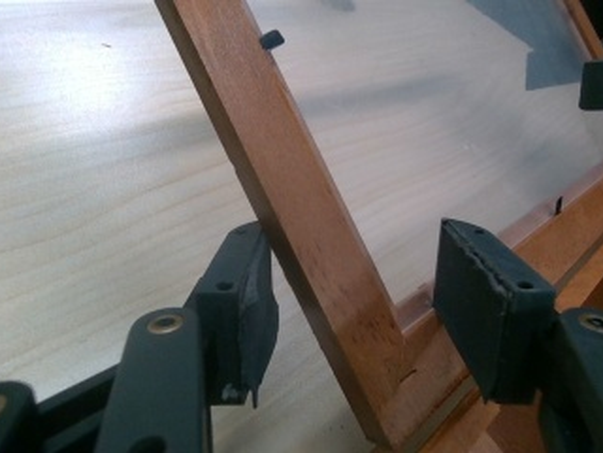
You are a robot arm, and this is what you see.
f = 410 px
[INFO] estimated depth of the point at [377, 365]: 8.7 cm
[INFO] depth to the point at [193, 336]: 6.4 cm
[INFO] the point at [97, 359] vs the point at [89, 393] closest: the point at [89, 393]
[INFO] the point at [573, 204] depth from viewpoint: 17.3 cm
